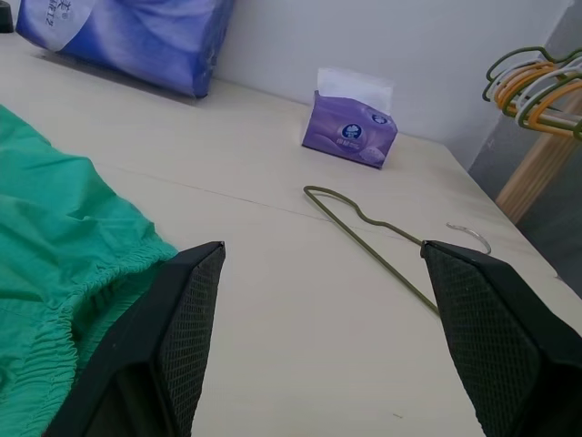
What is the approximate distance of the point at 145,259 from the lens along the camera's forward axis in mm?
197

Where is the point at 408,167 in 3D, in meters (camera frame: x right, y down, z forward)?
(0.185, -0.079, 0.548)

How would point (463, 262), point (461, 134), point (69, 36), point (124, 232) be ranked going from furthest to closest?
point (461, 134) > point (69, 36) > point (124, 232) > point (463, 262)

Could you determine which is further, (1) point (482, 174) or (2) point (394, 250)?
(1) point (482, 174)

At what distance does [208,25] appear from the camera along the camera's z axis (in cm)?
46.9

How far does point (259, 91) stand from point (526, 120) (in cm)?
42.8

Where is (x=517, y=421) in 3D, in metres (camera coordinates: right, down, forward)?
(0.041, 0.036, 0.064)

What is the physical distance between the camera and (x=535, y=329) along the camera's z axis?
0.205ft

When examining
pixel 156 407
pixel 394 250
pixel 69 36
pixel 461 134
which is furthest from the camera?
pixel 461 134

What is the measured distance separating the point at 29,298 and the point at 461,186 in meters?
0.547

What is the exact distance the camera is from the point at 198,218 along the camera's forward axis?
0.929 feet

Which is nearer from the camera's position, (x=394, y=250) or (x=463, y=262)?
(x=463, y=262)

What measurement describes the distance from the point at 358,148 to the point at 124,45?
1.108ft

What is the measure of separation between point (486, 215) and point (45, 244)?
0.488m

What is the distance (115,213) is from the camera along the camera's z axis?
9.05 inches

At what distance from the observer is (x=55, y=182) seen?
0.753 feet

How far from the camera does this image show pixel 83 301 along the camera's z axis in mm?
163

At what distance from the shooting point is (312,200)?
0.368 m

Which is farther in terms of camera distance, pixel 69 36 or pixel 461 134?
pixel 461 134

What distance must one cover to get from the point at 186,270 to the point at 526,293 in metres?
0.070

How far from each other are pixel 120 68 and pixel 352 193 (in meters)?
0.348

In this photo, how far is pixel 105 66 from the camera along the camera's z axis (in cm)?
47.7

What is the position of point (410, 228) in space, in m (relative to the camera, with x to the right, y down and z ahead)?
(0.129, 0.011, 0.378)
